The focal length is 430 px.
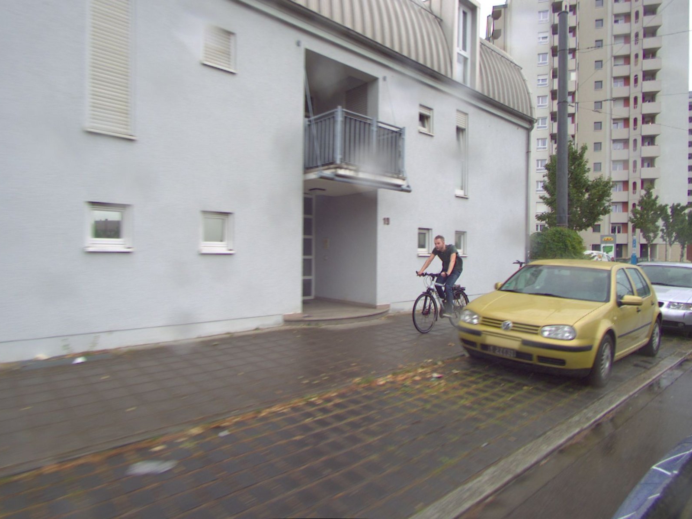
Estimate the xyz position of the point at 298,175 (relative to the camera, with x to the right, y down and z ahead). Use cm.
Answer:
(-90, -153, 808)

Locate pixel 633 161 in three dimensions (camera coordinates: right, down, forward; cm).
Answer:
(3656, -1198, 5692)

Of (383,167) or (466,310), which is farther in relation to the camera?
(383,167)

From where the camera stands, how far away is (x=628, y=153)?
57231 mm

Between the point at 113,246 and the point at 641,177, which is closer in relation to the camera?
the point at 113,246

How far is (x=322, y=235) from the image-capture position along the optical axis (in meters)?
11.1

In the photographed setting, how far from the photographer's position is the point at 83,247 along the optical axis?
5.60 m

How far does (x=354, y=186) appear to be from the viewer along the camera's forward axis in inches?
367

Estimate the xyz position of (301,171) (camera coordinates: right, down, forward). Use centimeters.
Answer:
(-85, -160, 808)

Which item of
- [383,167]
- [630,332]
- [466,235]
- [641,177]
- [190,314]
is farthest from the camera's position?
[641,177]

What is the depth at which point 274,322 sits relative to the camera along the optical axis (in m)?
7.74

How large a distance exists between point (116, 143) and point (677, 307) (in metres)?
10.1

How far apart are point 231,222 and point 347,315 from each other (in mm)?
2834

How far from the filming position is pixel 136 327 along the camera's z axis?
6.08 m

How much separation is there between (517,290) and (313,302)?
16.3 ft

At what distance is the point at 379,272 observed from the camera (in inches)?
380

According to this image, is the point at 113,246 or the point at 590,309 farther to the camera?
the point at 113,246

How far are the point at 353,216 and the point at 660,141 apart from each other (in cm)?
6183

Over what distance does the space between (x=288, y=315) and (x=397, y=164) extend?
4.30 metres

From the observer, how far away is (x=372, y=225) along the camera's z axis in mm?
9750

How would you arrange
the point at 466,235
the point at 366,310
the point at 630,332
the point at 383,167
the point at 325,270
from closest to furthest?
the point at 630,332, the point at 383,167, the point at 366,310, the point at 325,270, the point at 466,235

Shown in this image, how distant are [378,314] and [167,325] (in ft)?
14.4

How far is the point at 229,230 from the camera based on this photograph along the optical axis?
7.17m
